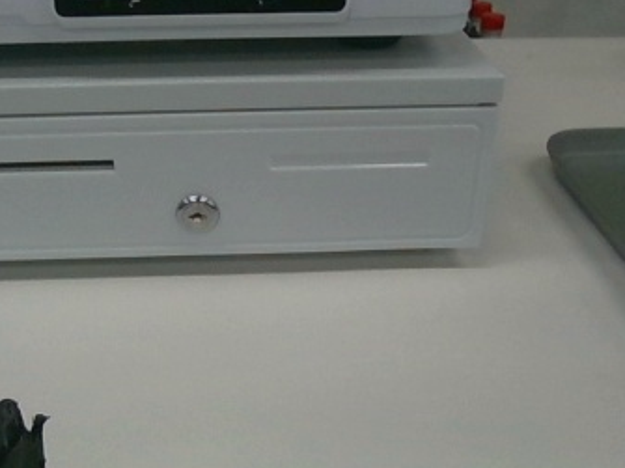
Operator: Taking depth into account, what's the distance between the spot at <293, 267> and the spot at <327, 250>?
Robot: approximately 0.9 inches
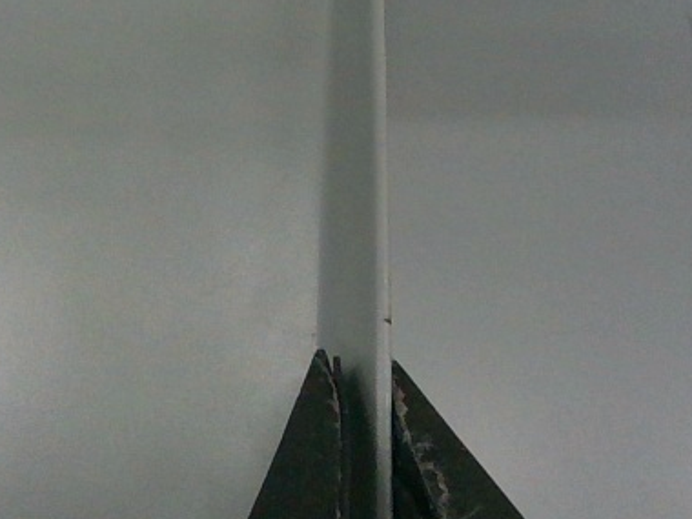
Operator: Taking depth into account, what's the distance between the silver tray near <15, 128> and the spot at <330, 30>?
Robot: approximately 2.3 inches
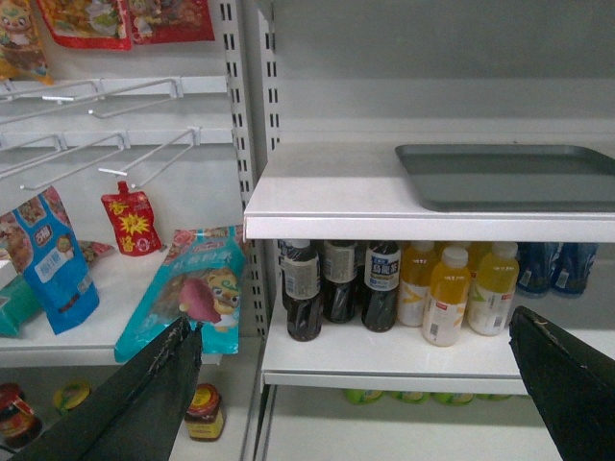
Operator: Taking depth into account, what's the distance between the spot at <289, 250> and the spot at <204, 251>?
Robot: approximately 9.6 inches
